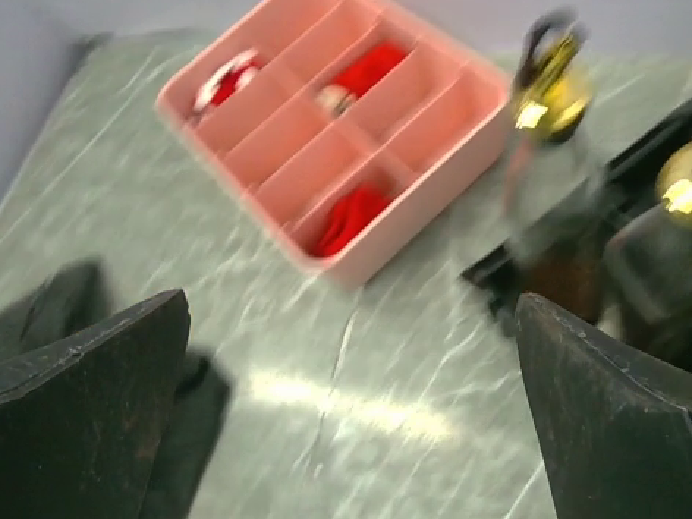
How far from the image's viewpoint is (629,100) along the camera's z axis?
0.527 m

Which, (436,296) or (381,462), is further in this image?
(436,296)

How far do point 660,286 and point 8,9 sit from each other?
2.783 feet

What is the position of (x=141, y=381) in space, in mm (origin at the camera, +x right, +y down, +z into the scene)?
(-43, 26, 125)

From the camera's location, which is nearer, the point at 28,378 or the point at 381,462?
the point at 28,378

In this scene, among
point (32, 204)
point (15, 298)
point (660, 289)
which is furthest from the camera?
point (32, 204)

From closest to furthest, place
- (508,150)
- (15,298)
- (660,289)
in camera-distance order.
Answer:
(660,289)
(508,150)
(15,298)

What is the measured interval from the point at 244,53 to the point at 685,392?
24.35 inches

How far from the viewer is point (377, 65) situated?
0.564 metres

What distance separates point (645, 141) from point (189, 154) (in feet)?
1.587

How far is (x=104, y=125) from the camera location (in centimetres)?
74.7

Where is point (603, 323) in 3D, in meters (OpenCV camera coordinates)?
(0.192, 0.048, 0.424)

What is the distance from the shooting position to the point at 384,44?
0.576 meters

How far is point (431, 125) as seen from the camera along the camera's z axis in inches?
21.13

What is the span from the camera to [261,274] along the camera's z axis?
1.899ft

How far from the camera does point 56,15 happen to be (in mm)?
819

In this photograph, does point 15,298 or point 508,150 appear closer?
point 508,150

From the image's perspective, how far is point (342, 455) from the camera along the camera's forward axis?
1.587ft

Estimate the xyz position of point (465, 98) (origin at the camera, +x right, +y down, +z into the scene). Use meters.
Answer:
(0.114, -0.153, 0.539)

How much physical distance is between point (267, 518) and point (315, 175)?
0.311 m

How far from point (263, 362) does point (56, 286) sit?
9.53 inches

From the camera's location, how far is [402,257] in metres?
0.538

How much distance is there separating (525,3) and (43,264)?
0.603 metres
